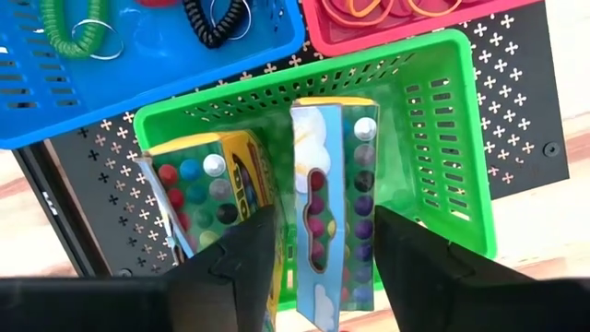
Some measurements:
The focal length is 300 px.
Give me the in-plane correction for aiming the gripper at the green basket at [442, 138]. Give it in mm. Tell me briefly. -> Shift it 62 mm right and 19 mm up.
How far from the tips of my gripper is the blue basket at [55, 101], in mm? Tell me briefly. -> Around 170 mm, I'd say.
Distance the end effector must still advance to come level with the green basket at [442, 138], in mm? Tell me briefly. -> That'd be 49 mm.
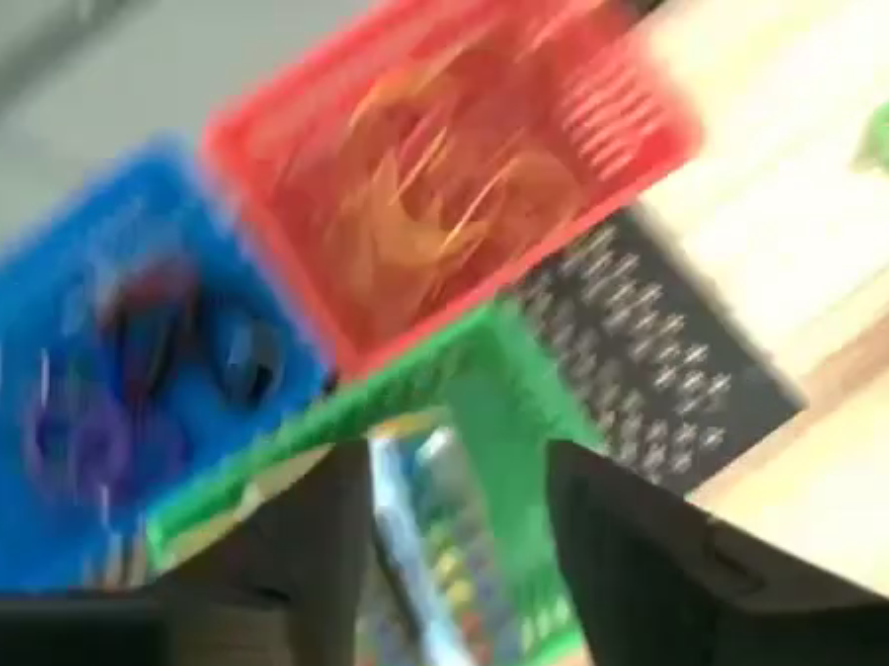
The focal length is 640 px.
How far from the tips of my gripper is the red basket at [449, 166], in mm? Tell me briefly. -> Around 193 mm, I'd say.
